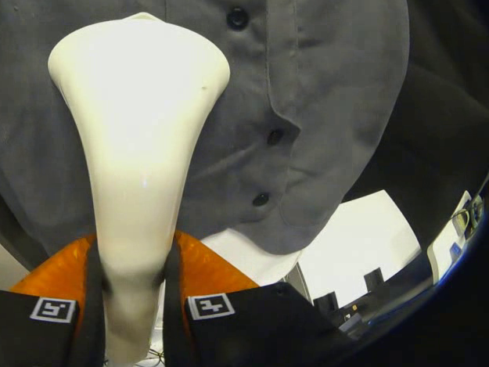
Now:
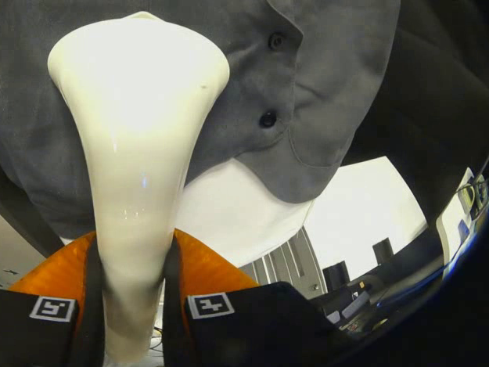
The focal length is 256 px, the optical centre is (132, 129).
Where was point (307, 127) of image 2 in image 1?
[296, 199]
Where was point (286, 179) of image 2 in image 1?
[276, 238]
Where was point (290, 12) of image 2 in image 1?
[291, 107]
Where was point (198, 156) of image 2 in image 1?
[195, 229]
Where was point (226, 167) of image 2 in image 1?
[220, 234]
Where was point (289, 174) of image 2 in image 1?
[278, 234]
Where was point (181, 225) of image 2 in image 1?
hidden
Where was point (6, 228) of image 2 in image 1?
[20, 270]
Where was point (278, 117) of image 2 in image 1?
[270, 196]
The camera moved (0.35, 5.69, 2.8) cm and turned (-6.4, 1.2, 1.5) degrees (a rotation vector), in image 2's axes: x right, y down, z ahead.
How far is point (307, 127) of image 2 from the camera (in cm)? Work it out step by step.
Match in image 1: (296, 199)
Lens distortion: too large to triangulate
Depth ≈ 20.4 cm
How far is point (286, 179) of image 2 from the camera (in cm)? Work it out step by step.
Match in image 1: (276, 238)
Lens distortion: too large to triangulate
Depth ≈ 24.0 cm
